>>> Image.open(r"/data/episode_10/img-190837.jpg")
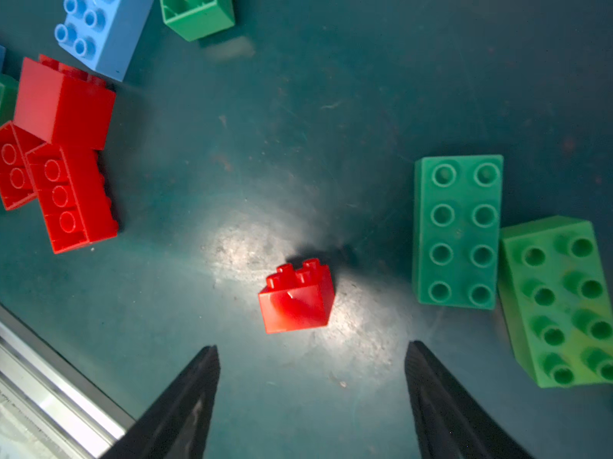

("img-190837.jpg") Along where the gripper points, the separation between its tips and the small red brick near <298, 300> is 3.0 cm.
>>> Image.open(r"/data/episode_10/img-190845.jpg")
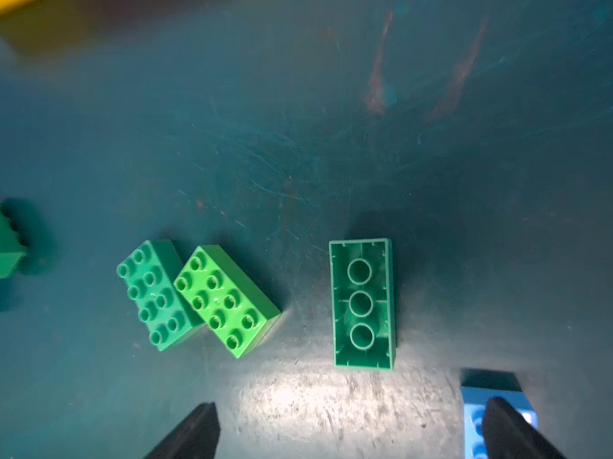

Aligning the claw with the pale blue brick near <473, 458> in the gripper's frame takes 6.6 cm to the right and 6.3 cm down.
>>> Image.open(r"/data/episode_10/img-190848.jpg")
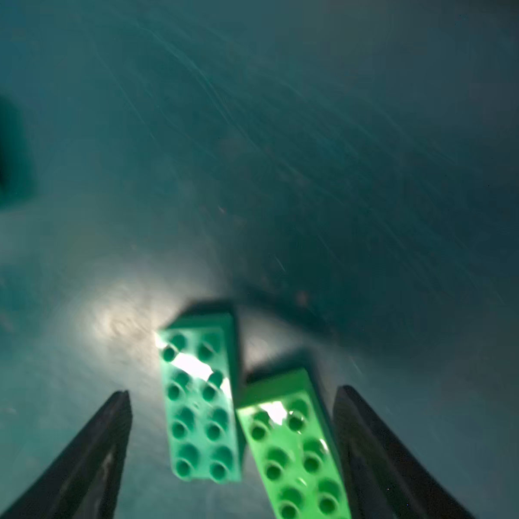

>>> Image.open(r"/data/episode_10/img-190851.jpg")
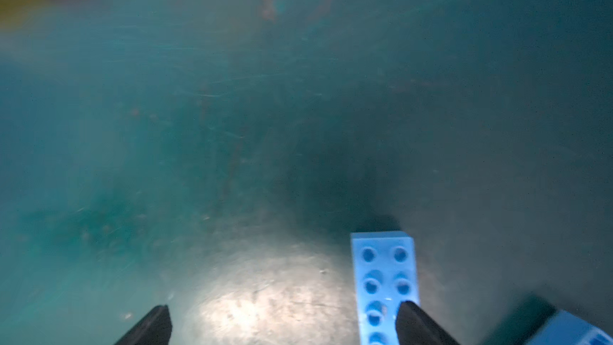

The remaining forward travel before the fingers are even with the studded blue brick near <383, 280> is 3.5 cm.
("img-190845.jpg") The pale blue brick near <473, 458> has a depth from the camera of 14.5 cm.
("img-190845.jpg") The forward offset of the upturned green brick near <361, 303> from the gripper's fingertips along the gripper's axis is 6.9 cm.
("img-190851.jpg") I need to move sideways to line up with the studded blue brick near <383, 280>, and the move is 6.2 cm to the right.
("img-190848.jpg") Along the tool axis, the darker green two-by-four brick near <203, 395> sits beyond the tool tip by 2.2 cm.
